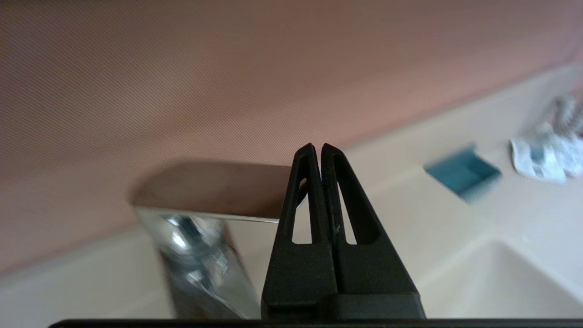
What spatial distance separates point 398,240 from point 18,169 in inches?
13.03

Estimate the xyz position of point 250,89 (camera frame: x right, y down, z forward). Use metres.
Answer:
(-0.035, -0.066, 0.248)

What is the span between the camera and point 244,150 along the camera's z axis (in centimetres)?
27.8

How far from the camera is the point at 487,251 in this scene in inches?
12.43

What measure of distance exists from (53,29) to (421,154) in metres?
0.382

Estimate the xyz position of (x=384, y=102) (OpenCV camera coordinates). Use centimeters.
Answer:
(10.4, -7.4, 33.4)

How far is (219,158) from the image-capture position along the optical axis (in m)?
0.270

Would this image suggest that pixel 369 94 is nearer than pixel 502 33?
Yes

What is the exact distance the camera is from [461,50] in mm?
350

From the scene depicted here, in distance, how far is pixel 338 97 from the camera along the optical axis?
0.980 ft

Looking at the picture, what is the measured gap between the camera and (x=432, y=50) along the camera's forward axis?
327 millimetres

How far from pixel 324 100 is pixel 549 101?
44.5cm

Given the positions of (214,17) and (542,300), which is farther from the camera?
(542,300)

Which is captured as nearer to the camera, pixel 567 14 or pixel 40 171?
pixel 40 171

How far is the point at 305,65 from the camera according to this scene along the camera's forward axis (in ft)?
0.856

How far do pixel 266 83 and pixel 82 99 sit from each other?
0.133 m

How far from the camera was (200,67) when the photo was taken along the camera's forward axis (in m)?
0.218
